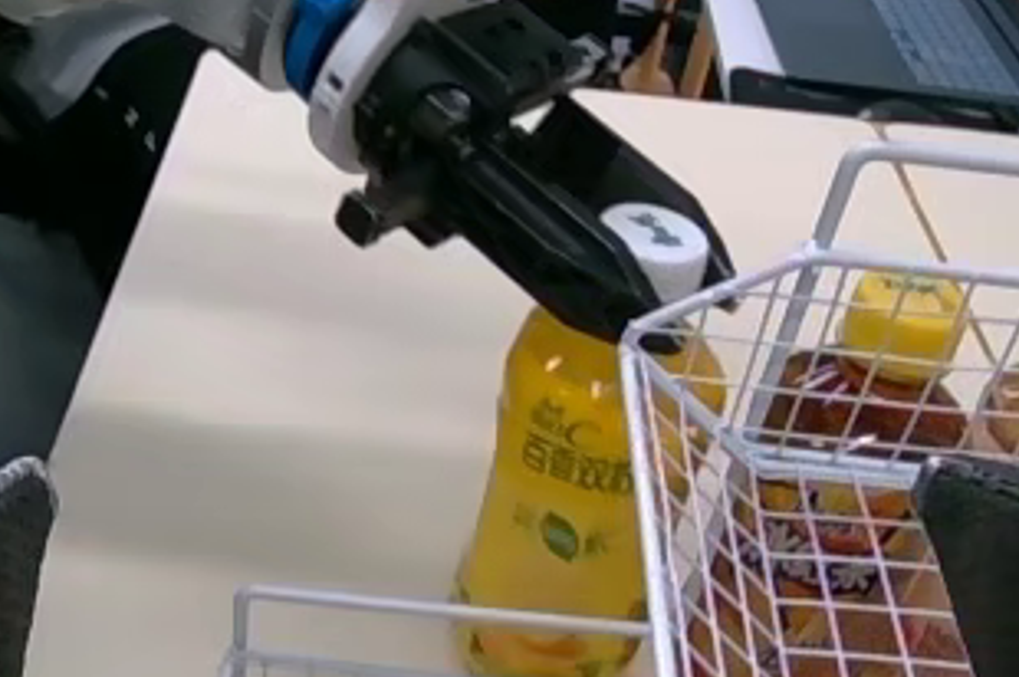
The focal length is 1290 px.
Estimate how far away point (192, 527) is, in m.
0.446
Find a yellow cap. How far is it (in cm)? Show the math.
Location: (905, 320)
Edge pixels: (848, 305), (957, 342)
Apparent size = √((957 - 848)² + (342 - 305)²) = 115 px
True size ≈ 2.8 cm
Distance = focal length × true size / apparent size = 1290 × 2.8 / 115 = 31.4 cm
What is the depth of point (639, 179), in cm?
34.6
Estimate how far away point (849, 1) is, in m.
1.165
